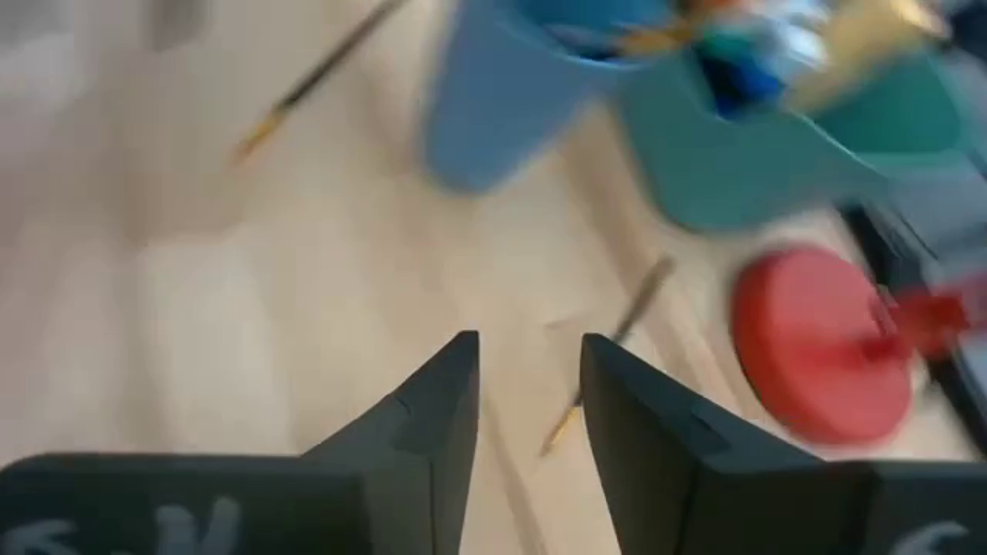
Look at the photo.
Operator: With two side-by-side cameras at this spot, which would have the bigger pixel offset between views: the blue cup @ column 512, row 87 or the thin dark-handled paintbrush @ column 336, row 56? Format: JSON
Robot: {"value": "the blue cup"}
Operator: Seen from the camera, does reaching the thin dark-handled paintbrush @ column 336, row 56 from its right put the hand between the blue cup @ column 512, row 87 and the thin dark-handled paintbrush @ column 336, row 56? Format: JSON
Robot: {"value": "yes"}
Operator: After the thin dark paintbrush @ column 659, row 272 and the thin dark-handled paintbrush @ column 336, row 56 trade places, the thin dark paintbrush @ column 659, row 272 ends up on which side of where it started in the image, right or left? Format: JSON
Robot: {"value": "left"}
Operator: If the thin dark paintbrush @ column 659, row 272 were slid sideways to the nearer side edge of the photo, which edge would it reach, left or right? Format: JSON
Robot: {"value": "right"}
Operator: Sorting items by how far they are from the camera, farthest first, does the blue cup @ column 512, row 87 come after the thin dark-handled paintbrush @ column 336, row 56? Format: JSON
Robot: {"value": "yes"}
